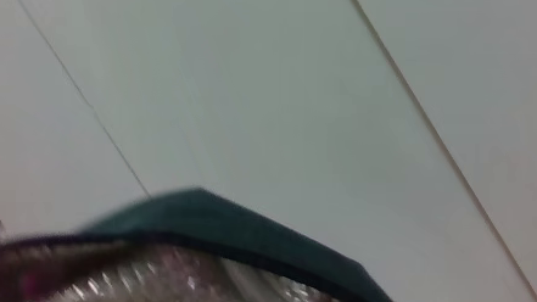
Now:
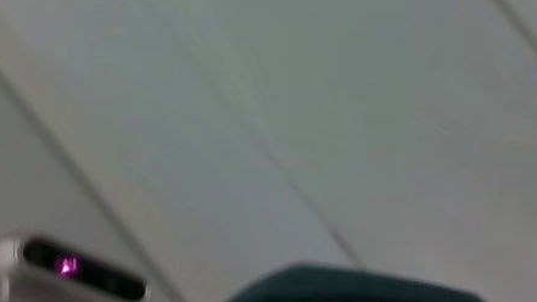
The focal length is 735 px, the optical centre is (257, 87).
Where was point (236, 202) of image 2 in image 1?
[83, 224]
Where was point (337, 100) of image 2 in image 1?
[194, 112]
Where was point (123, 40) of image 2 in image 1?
out of view
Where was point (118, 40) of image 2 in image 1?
out of view
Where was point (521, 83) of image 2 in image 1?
[363, 97]
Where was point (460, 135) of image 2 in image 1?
[306, 150]
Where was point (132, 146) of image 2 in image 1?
out of view
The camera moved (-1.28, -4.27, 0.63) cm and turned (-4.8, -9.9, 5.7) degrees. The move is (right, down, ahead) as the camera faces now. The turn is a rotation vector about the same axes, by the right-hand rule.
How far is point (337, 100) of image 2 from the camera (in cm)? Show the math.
Match in image 1: (194, 112)
Lens distortion: small
Corrected for the turn = (194, 112) rotated by (4.8, 9.9, -5.7) degrees = (321, 50)
Parallax in y = 50 - 100 = -50 px
Pixels from centre = 50 - 87 = -37 px
Depth = (focal length * move down - pixels from centre * move ahead) / parallax = (735 * (-4.27) - (-37) * 0.63) / (-50) = (-3138.45 - (-23.31)) / (-50) = -3115.14 / (-50) = 62.3 cm
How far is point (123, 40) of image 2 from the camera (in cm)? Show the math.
Match in image 1: out of view, so can't triangulate
Depth by eye: about 86.0 cm
